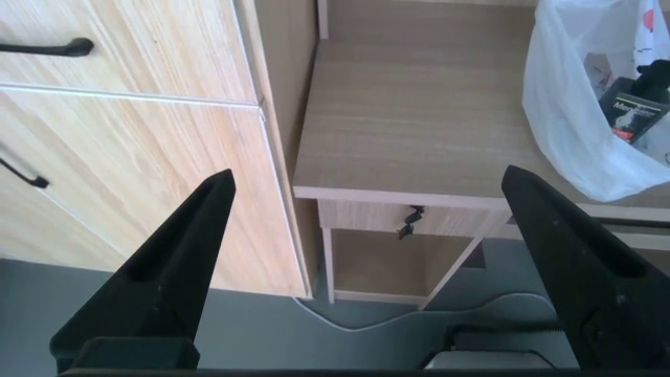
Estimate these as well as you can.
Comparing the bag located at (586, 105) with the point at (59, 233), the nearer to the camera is the bag located at (586, 105).
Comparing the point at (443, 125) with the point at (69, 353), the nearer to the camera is the point at (69, 353).
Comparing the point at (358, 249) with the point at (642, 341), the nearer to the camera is the point at (642, 341).
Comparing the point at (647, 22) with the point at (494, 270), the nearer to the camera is the point at (647, 22).
